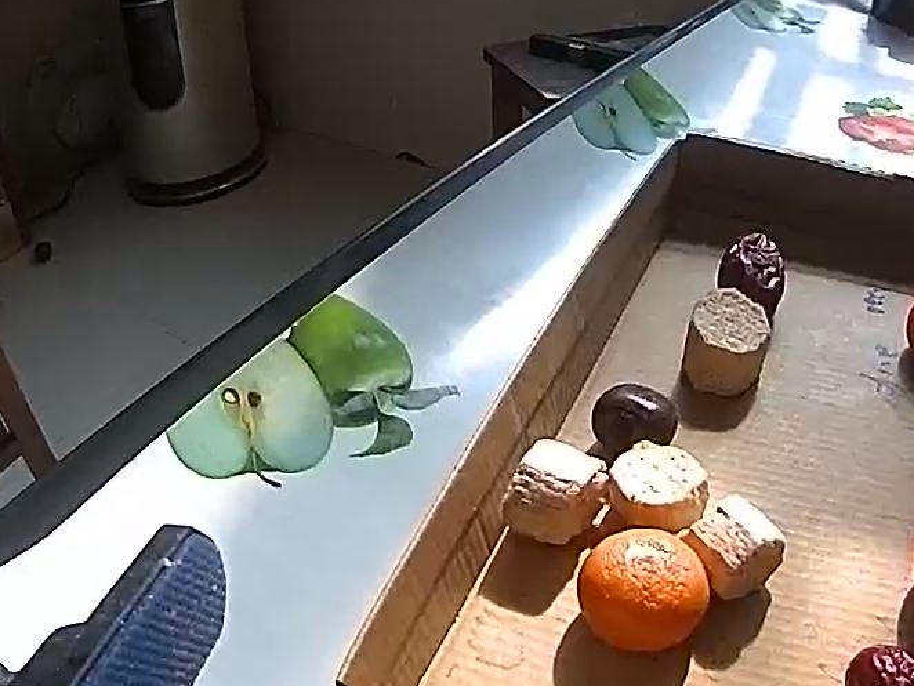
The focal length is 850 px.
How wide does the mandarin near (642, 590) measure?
0.032m

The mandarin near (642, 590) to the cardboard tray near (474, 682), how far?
0.050m

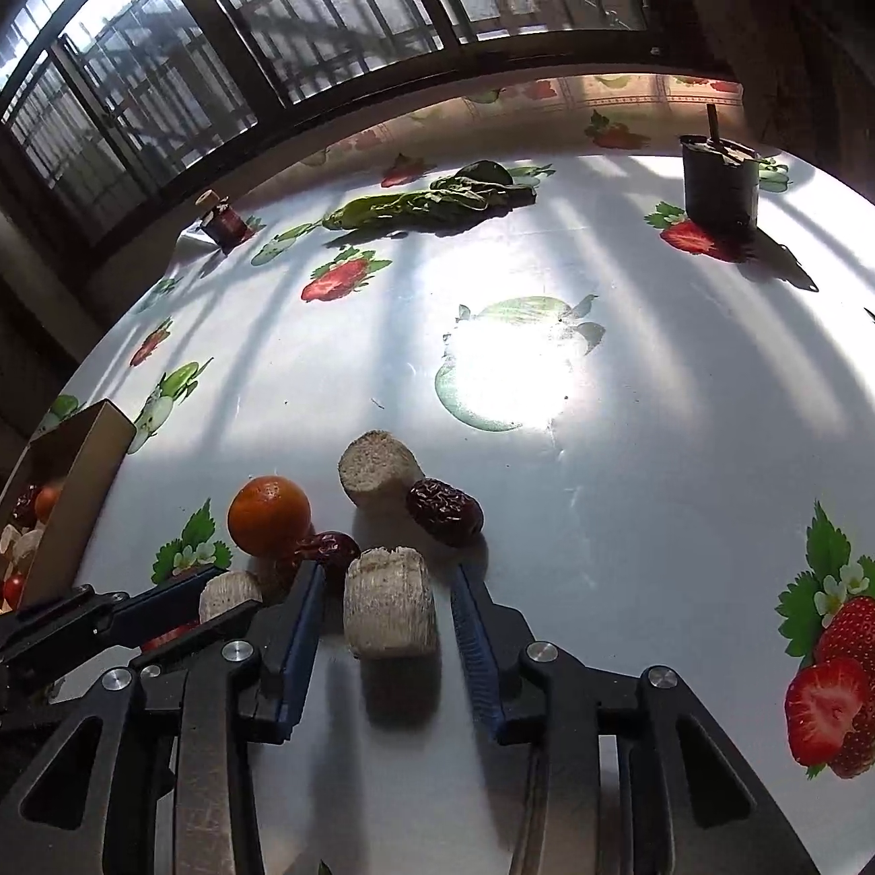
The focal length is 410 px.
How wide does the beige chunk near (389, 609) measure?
0.025m

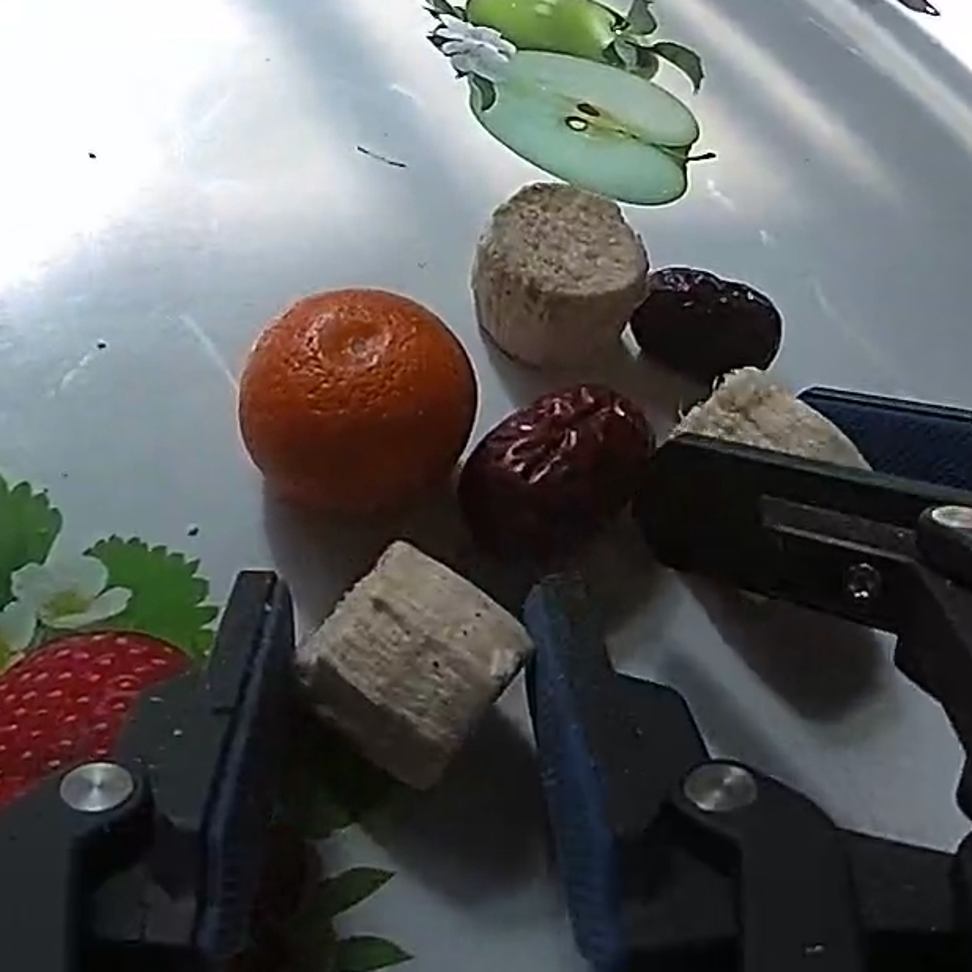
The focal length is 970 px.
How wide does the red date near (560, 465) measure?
0.020m

